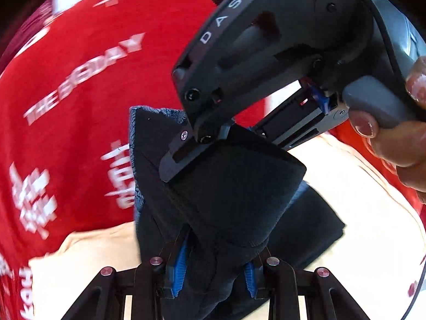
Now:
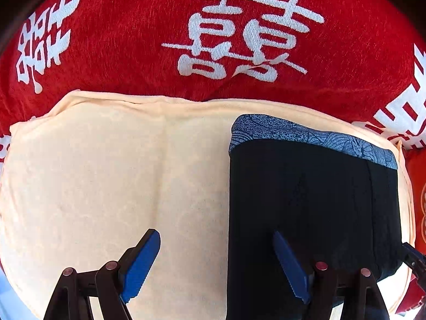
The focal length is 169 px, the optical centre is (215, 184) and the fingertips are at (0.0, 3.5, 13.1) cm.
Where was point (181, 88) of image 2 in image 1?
[129, 215]
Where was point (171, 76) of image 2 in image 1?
[120, 211]
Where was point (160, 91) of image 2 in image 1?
[120, 221]
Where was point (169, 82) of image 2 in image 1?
[121, 214]
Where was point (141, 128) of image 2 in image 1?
[120, 247]
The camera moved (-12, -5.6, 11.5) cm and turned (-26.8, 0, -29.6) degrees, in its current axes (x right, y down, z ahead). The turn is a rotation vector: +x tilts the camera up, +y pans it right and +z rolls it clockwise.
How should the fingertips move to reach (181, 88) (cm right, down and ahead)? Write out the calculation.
Match in image 1: (129, 215)
Lens distortion: too large to triangulate
Depth ≈ 20.7 cm
Right of the camera ≈ -4.8 cm
Down from the camera ≈ -13.7 cm
From the fingertips = (right, down, depth) - fingertips = (-4.8, -13.7, 20.7) - (0.0, 3.5, 13.1) = (-4.8, -17.2, 7.6) cm
Between the fingers? no
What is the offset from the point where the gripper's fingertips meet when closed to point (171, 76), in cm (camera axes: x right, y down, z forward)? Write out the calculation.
Match in image 1: (120, 211)
Lens distortion: too large to triangulate
Depth ≈ 19.0 cm
Right of the camera ≈ -6.1 cm
Down from the camera ≈ -14.7 cm
From the fingertips = (right, down, depth) - fingertips = (-6.1, -14.7, 19.0) - (0.0, 3.5, 13.1) = (-6.1, -18.2, 5.9) cm
Between the fingers? no
